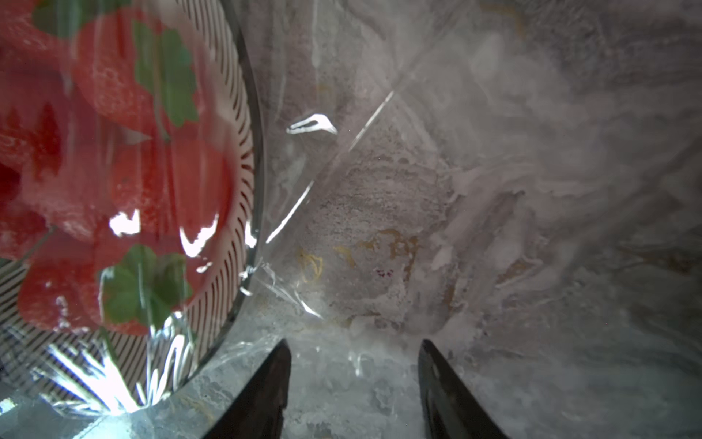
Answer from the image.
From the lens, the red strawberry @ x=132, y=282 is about 3 inches away.
